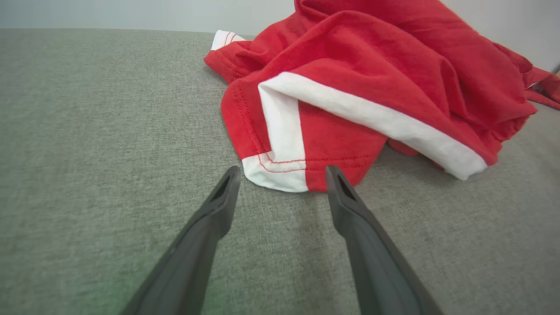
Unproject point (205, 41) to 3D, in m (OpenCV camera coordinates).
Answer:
(-0.084, -0.126, 0.244)

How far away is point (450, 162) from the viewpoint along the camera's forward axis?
0.124 meters

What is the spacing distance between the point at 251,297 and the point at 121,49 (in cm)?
23.4

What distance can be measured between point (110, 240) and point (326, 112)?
11.9cm

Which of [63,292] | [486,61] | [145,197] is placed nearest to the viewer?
[63,292]

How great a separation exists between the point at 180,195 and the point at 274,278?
0.058 meters

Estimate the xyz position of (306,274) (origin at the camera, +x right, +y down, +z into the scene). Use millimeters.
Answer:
(13, 55, 92)

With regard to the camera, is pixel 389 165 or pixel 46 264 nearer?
pixel 46 264

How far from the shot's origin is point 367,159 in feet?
0.390

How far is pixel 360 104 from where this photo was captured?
11.4 cm

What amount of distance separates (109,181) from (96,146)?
0.027m

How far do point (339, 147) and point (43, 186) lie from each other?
147mm

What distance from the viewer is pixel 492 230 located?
0.128 meters

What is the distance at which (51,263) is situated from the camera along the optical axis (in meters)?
0.076

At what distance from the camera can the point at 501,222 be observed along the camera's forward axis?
13.4 centimetres

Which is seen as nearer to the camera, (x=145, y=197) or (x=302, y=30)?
(x=145, y=197)

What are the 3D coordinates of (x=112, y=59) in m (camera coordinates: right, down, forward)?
(-0.142, -0.078, 0.178)

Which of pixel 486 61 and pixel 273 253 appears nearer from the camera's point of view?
pixel 273 253

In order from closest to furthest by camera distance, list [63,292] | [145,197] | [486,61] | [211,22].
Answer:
[63,292] → [145,197] → [486,61] → [211,22]

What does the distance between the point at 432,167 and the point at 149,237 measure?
7.15 inches

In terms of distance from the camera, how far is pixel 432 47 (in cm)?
13.9

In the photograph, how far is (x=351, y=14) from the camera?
13.7 centimetres

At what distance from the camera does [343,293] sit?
91 millimetres
